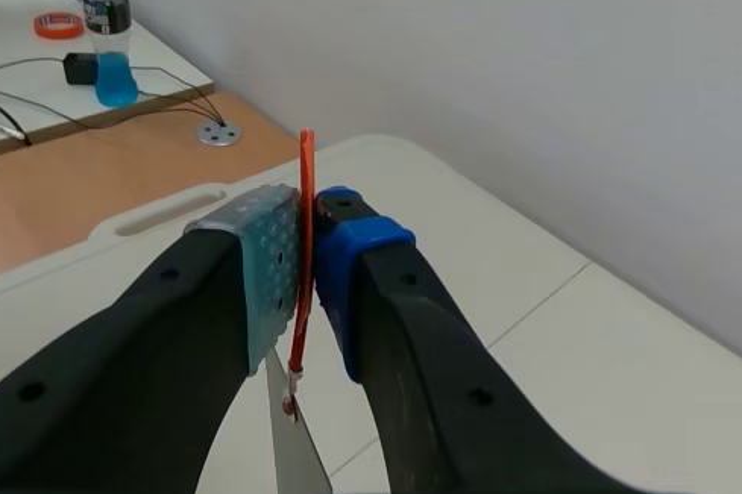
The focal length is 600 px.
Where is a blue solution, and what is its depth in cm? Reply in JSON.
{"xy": [117, 90], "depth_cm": 100.6}
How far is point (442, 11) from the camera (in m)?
0.71
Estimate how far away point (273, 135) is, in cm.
102.5
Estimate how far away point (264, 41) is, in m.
0.99
